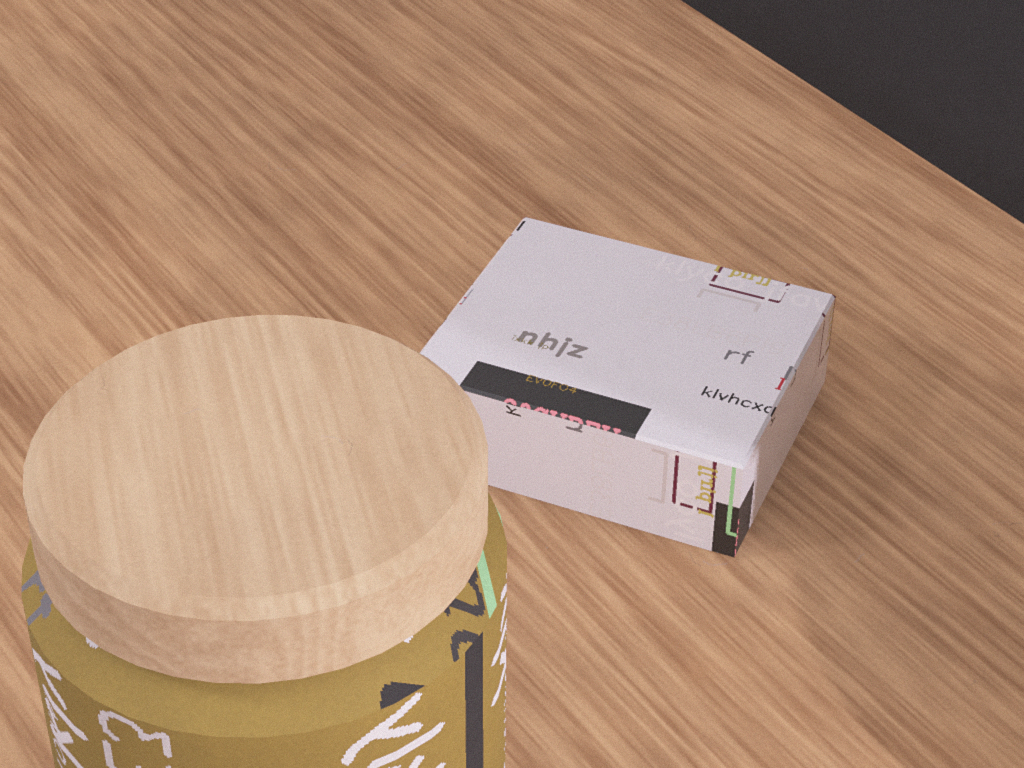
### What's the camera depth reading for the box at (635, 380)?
0.484 m

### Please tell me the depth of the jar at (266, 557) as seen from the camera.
0.257 m

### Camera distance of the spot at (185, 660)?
0.257 m

